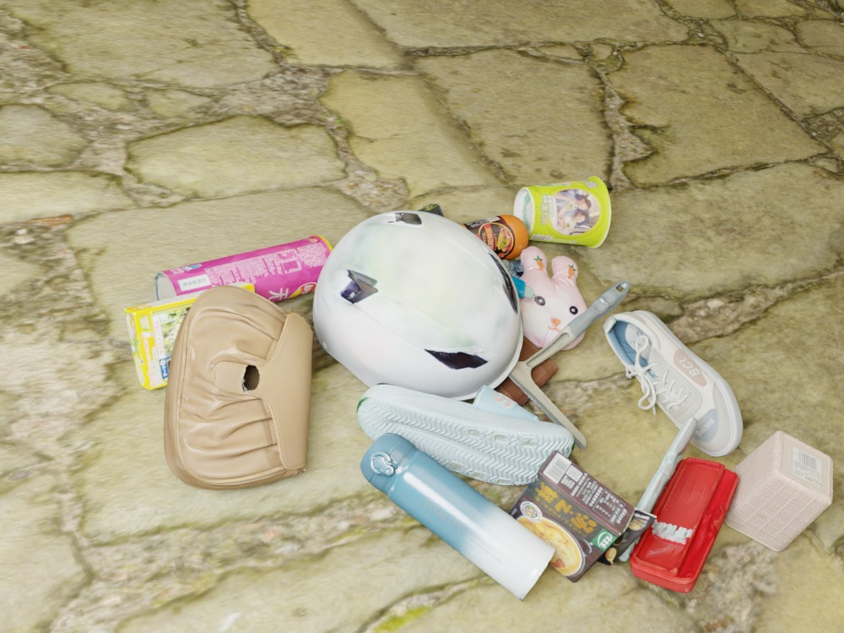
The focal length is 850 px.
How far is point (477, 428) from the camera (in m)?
0.927
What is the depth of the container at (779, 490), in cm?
104.8
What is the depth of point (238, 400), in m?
0.822
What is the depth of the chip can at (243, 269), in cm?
102.4
